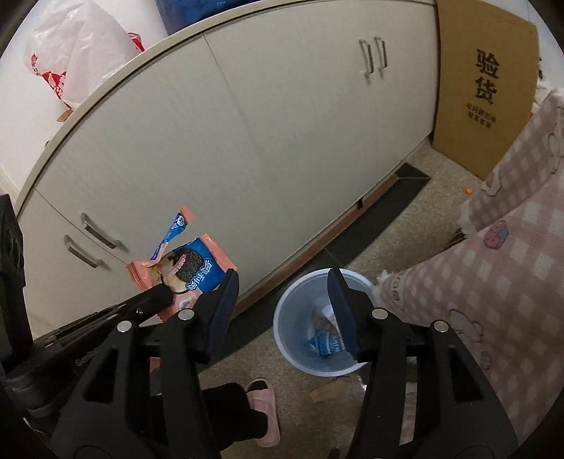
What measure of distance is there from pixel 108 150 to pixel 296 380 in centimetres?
76.0

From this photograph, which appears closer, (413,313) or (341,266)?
(413,313)

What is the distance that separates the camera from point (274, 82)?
346mm

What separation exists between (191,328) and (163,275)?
0.104m

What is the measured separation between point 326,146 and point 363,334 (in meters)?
0.517

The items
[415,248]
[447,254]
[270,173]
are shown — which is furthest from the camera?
[415,248]

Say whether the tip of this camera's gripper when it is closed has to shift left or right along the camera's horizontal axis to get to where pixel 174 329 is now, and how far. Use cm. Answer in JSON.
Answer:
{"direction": "left", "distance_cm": 4.1}

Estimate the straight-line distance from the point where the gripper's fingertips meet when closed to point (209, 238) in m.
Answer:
0.111

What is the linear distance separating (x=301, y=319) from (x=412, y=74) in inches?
34.71

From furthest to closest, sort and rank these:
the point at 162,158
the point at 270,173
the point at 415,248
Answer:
1. the point at 415,248
2. the point at 270,173
3. the point at 162,158

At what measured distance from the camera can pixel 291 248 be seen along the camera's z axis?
0.715 m

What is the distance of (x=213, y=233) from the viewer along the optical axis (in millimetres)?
483

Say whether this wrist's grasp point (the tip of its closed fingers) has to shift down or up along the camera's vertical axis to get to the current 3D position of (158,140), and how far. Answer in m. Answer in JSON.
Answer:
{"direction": "up", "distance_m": 0.161}

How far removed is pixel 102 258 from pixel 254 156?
39.4 cm

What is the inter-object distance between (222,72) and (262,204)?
31.5 cm

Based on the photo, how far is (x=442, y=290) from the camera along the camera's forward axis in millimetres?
149

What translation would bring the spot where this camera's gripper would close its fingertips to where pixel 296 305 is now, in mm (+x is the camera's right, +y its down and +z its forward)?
(31, 187, 393)

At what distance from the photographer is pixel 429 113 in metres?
0.748

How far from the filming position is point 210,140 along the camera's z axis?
0.350 metres

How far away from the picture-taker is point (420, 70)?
0.542 meters

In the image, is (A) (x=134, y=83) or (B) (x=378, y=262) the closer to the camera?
(A) (x=134, y=83)

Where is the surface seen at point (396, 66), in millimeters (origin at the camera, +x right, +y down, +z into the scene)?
(342, -459, 474)

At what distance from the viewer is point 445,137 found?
79.1 cm

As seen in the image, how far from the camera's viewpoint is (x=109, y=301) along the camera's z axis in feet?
1.284

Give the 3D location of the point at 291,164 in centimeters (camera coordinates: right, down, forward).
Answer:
(1.8, -12.4, 49.7)

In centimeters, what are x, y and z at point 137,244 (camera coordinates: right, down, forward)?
(-30.0, 5.5, 37.1)

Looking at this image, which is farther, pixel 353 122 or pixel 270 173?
pixel 353 122
